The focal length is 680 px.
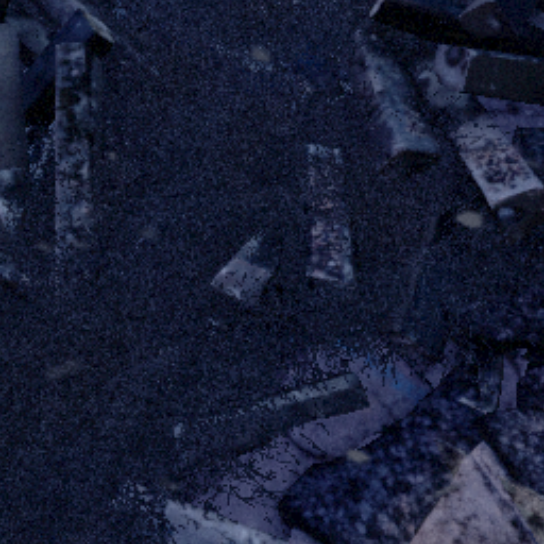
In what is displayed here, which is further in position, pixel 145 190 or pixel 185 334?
pixel 145 190

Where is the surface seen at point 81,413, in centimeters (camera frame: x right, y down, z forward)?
(-71, 50, 256)

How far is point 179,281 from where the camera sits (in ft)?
9.55

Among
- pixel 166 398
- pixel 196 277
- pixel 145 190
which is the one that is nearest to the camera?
pixel 166 398

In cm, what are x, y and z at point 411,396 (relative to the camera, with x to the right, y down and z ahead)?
(47, 41, 269)

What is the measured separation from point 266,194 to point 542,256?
3.60ft

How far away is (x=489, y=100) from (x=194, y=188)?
1553 mm

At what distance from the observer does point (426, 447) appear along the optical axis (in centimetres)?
254

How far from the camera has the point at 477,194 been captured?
2.86m

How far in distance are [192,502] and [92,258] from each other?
1.07 meters

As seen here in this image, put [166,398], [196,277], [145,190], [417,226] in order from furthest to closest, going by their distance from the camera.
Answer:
[145,190], [196,277], [417,226], [166,398]

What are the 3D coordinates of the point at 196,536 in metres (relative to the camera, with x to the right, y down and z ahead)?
(-0.28, 0.86, 2.50)

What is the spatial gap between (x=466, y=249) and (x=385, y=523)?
1025mm

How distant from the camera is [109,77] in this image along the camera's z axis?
12.3ft

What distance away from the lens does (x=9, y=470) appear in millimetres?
2326

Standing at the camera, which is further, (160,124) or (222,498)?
(160,124)

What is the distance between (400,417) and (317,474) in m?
0.37

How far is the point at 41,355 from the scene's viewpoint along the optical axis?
256cm

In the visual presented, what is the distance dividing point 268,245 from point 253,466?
868 millimetres

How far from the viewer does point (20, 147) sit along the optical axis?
343 cm

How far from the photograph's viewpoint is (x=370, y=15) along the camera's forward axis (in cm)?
351

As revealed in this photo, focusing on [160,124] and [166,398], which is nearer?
[166,398]

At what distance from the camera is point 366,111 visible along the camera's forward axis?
3.21 meters
